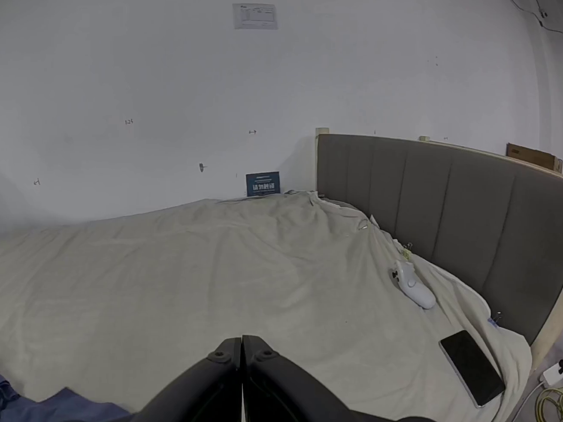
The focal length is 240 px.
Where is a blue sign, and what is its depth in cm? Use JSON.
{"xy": [258, 183], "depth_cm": 124.9}
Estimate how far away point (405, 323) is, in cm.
36.8
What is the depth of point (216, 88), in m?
1.03
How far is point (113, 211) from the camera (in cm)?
117.3
